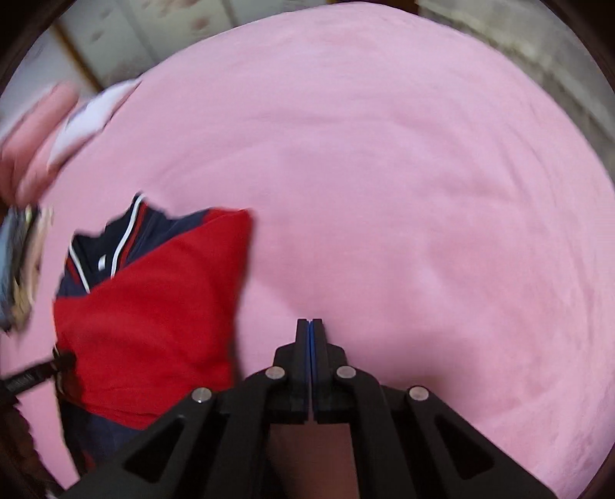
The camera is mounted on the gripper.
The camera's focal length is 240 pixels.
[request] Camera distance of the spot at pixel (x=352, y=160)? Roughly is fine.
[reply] 16 cm
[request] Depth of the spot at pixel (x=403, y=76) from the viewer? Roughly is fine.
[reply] 19 cm
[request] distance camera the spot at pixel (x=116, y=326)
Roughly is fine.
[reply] 12 cm
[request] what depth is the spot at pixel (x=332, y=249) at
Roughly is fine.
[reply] 14 cm
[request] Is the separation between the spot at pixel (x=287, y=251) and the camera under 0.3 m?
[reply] yes
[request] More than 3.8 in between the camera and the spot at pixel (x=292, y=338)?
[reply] yes
